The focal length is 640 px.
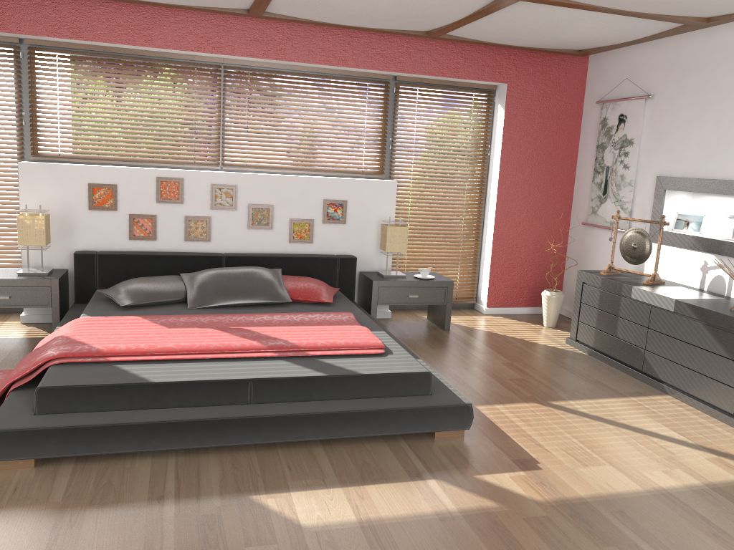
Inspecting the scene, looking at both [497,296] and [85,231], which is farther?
[497,296]

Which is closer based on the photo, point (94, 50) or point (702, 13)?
point (702, 13)

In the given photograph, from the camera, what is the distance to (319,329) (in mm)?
3753

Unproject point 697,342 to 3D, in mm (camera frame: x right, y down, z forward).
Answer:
(1998, 410, 3848)

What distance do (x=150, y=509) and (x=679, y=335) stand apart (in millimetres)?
3231

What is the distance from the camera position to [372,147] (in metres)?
5.59

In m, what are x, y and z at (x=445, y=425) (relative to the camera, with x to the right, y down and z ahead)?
(0.39, 0.75, 3.16)

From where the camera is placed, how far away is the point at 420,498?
8.59 ft

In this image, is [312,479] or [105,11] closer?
[312,479]

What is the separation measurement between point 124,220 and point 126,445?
8.41ft

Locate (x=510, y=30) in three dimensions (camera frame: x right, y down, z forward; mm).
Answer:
(1031, -1755, 4558)

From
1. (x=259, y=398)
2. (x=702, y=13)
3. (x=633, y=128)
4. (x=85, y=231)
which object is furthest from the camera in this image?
(x=633, y=128)

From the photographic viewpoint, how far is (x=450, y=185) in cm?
592

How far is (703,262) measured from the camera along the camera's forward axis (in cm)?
452

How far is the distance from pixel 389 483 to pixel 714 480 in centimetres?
152

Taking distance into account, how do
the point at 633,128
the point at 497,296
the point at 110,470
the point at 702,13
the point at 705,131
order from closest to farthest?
the point at 110,470
the point at 702,13
the point at 705,131
the point at 633,128
the point at 497,296

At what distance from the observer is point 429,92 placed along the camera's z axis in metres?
5.70

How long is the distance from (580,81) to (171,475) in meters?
4.94

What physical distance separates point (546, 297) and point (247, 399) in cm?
334

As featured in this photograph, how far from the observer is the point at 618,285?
4.54 metres

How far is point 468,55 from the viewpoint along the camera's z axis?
548cm

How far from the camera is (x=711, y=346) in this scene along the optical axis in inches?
147

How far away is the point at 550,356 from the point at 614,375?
0.50m
